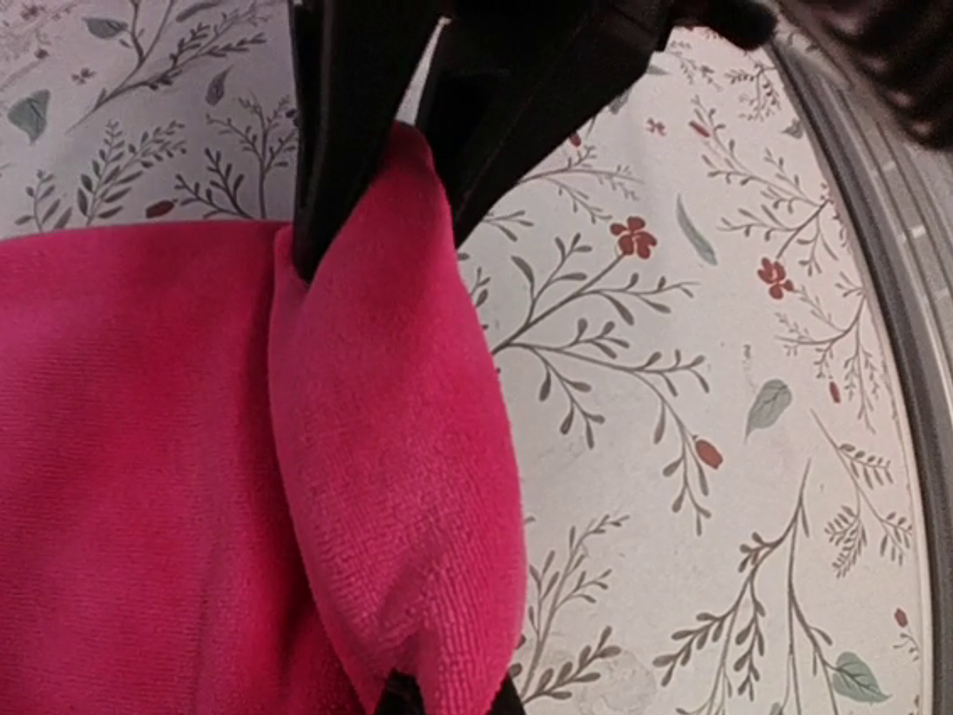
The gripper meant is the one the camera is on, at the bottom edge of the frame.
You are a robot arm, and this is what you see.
Is the pink towel at [176, 578] leftward or rightward of the gripper?

left

The pink towel at [176, 578]: still ahead of the fingertips after they advance 1 cm in the direction they face?

Yes.

